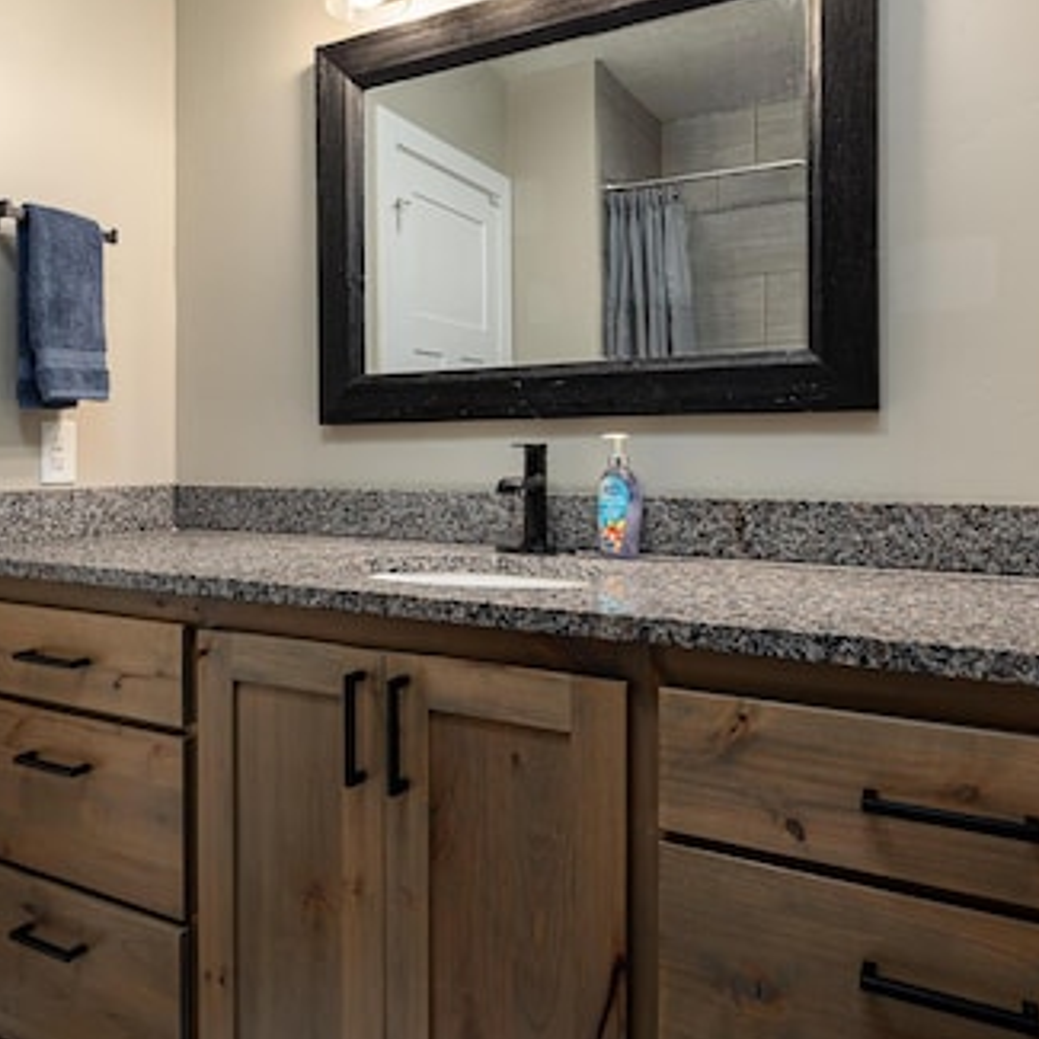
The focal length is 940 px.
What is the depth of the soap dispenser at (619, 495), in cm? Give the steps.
Edge pixels: (618, 432), (618, 557)
Physical size ≈ 19.6 cm
Size in the image = 557 - 432 = 125 px
Depth = focal length · physical size / size in the image = 940 · 19.6 / 125 = 147.4 cm
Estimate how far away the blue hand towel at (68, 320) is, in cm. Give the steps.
Edge pixels: (61, 209), (64, 408)
Physical size ≈ 35.5 cm
Size in the image = √((64 - 61)² + (408 - 209)²) = 199 px
Depth = focal length · physical size / size in the image = 940 · 35.5 / 199 = 167.7 cm
